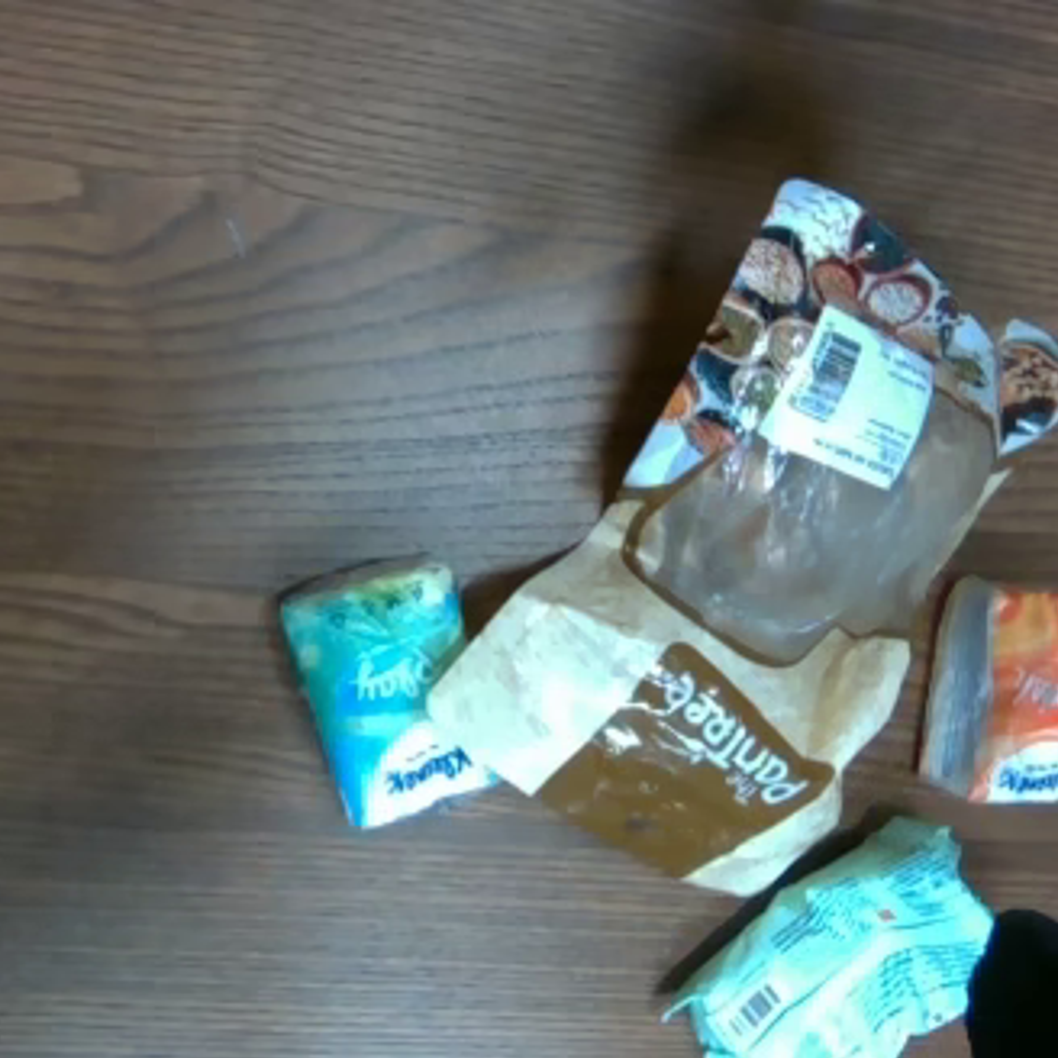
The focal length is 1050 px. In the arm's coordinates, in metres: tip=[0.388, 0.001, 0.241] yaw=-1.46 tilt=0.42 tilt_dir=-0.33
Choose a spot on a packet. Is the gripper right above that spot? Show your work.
Packet: pixel (840, 978)
Where the gripper would land: (324, 642)
Gap right in the picture ≈ 0.176 m
Gap up in the picture ≈ -0.120 m
Picture right, in the arm's axes = (cos(yaw), sin(yaw)) = (cos(-1.46), sin(-1.46)) = (0.111, -0.994)
Picture up, in the arm's axes = (-sin(yaw), cos(yaw)) = (0.994, 0.111)
Move = gap right * picture right + gap up * picture up = 0.176 * (0.111, -0.994) + (-0.120) * (0.994, 0.111) = (-0.100, -0.188) m
New position = tip + move = (0.388, 0.001) + (-0.100, -0.188) = (0.288, -0.187) m
Distance to move = sqrt((-0.100)^2 + (-0.188)^2) = 0.213 m
Lined up (within 0.02 m)? 0.213 >= 0.02, so no
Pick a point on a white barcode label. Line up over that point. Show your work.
White barcode label: pixel (846, 414)
Where the gripper would land: (324, 642)
Gap right in the picture ≈ 0.144 m
Gap up in the picture ≈ 0.067 m
Picture right, in the arm's axes = (cos(yaw), sin(yaw)) = (cos(-1.46), sin(-1.46)) = (0.111, -0.994)
Picture up, in the arm's axes = (-sin(yaw), cos(yaw)) = (0.994, 0.111)
Move = gap right * picture right + gap up * picture up = 0.144 * (0.111, -0.994) + 0.067 * (0.994, 0.111) = (0.083, -0.136) m
New position = tip + move = (0.388, 0.001) + (0.083, -0.136) = (0.471, -0.135) m
Distance to move = sqrt(0.083^2 + (-0.136)^2) = 0.159 m
Lined up before the move (within 0.02 m)? 0.159 >= 0.02, so no
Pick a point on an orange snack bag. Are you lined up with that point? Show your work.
Orange snack bag: pixel (1020, 672)
Where the gripper would land: (324, 642)
Gap right in the picture ≈ 0.232 m
Gap up in the picture ≈ -0.013 m
Picture right, in the arm's axes = (cos(yaw), sin(yaw)) = (cos(-1.46), sin(-1.46)) = (0.111, -0.994)
Picture up, in the arm's axes = (-sin(yaw), cos(yaw)) = (0.994, 0.111)
Move = gap right * picture right + gap up * picture up = 0.232 * (0.111, -0.994) + (-0.013) * (0.994, 0.111) = (0.013, -0.232) m
New position = tip + move = (0.388, 0.001) + (0.013, -0.232) = (0.401, -0.231) m
Distance to move = sqrt(0.013^2 + (-0.232)^2) = 0.232 m
Lined up (within 0.02 m)? 0.232 >= 0.02, so no
